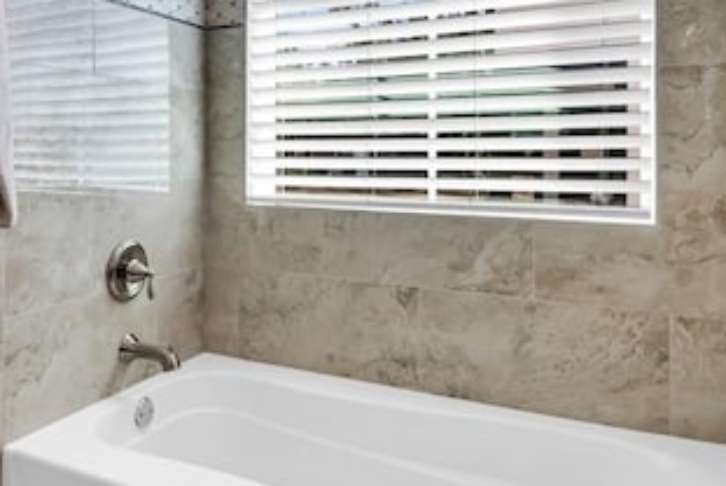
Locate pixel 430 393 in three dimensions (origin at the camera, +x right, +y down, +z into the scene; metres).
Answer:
(0.17, 0.42, 2.15)

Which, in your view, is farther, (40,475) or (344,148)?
(344,148)

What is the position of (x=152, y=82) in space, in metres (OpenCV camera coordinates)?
(-0.63, -0.48, 1.99)

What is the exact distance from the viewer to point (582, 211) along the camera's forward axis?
1992 millimetres

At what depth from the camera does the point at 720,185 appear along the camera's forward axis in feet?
6.09

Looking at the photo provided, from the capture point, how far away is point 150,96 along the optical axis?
199 centimetres

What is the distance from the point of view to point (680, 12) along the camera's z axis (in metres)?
1.83

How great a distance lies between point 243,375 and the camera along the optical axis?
2.20 meters

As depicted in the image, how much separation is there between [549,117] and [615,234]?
1.10 ft

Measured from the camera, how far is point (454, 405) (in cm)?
209

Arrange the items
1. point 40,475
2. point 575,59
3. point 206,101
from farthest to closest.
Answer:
point 206,101
point 575,59
point 40,475

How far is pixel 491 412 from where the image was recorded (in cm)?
206

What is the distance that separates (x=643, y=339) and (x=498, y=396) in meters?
0.39

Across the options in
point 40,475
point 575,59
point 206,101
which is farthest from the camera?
point 206,101

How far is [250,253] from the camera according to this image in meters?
2.29

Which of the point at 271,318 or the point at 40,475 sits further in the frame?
the point at 271,318

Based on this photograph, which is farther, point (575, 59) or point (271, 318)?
point (271, 318)

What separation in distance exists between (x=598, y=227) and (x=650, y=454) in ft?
1.75

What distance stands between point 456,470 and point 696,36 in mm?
1245

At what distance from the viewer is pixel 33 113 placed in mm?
1545

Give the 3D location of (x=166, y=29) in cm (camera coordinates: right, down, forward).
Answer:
(-61, -66, 204)

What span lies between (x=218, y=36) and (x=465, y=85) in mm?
827

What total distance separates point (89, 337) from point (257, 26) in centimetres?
112
